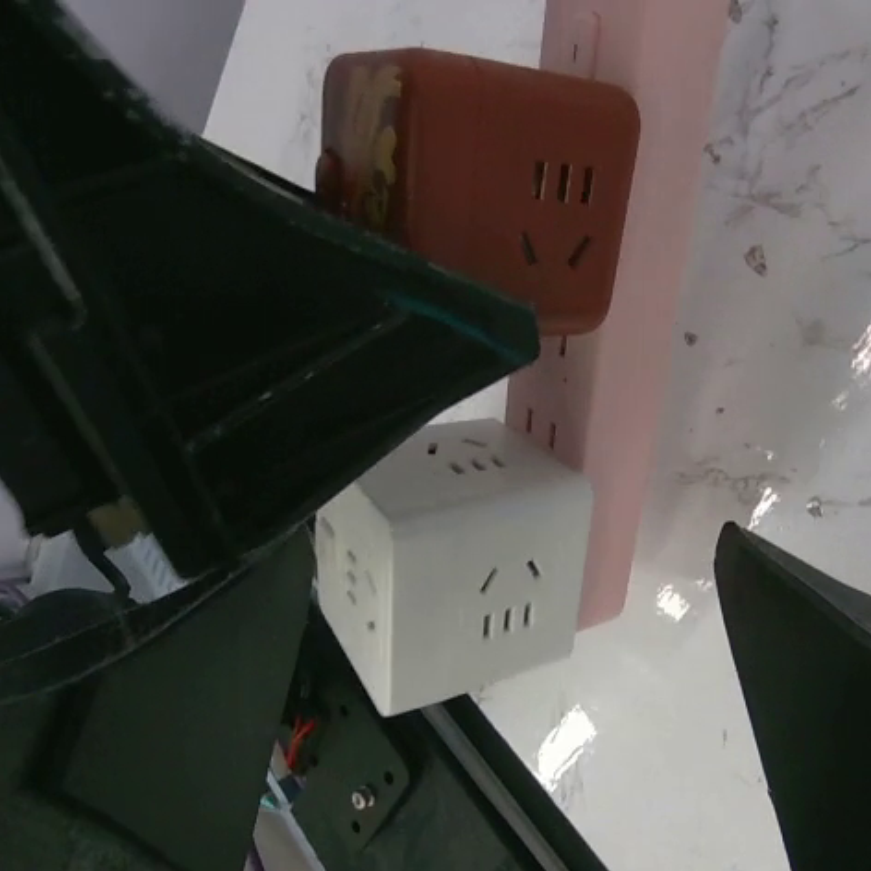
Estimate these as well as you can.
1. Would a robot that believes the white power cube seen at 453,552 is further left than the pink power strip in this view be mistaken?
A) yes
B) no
B
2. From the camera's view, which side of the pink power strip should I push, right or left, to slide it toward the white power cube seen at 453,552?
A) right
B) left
A
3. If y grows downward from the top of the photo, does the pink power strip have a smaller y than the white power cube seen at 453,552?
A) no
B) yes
B
